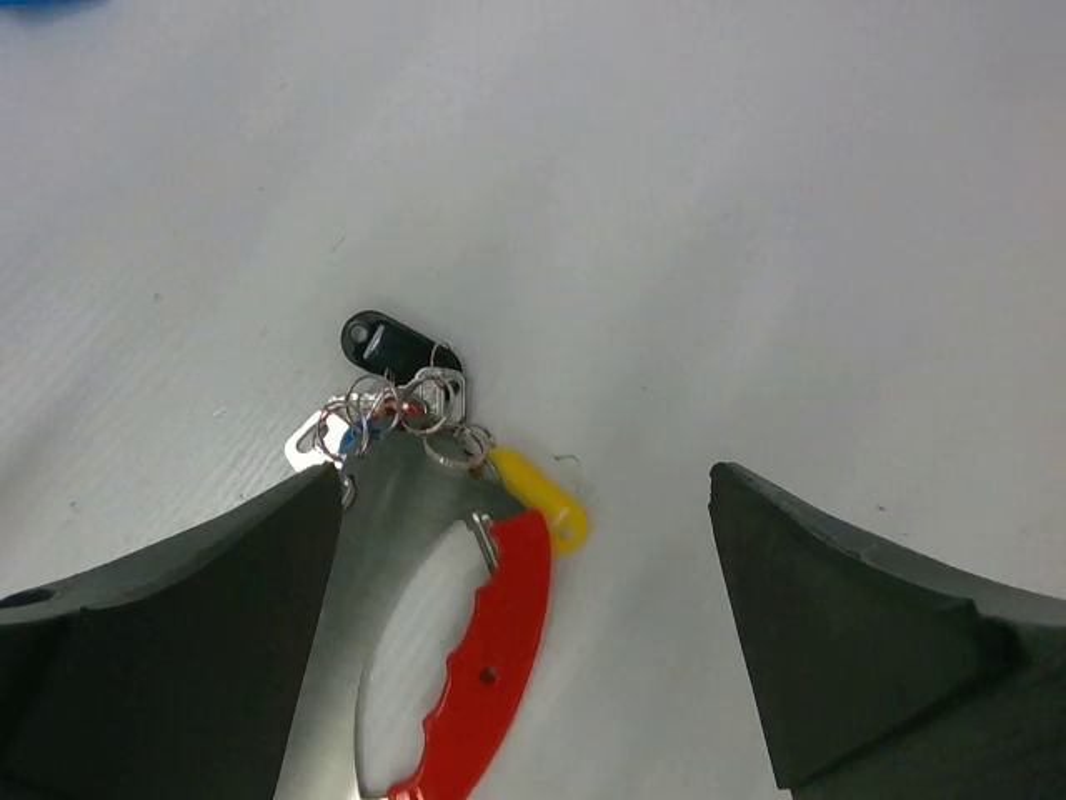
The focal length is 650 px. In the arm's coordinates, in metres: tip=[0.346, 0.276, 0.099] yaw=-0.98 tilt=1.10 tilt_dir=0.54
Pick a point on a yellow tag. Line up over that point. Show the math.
Yellow tag: pixel (538, 492)
Where the gripper would land: (503, 498)
Gap right in the picture ≈ 0.012 m
Gap up in the picture ≈ 0.002 m
Picture right, in the arm's axes = (cos(yaw), sin(yaw)) = (cos(-0.98), sin(-0.98)) = (0.557, -0.830)
Picture up, in the arm's axes = (-sin(yaw), cos(yaw)) = (0.830, 0.557)
Move = gap right * picture right + gap up * picture up = 0.012 * (0.557, -0.830) + 0.002 * (0.830, 0.557) = (0.008, -0.009) m
Goal = tip + move = (0.346, 0.276) + (0.008, -0.009) = (0.354, 0.267) m
Distance to move = sqrt(0.008^2 + (-0.009)^2) = 0.012 m
Already lined up (within 0.02 m)? 0.012 < 0.02, so yes
